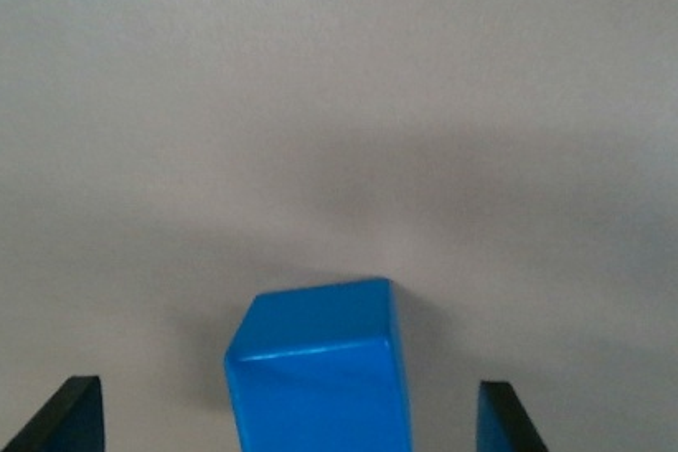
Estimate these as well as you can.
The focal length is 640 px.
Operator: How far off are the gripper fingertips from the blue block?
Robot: 1.6 centimeters
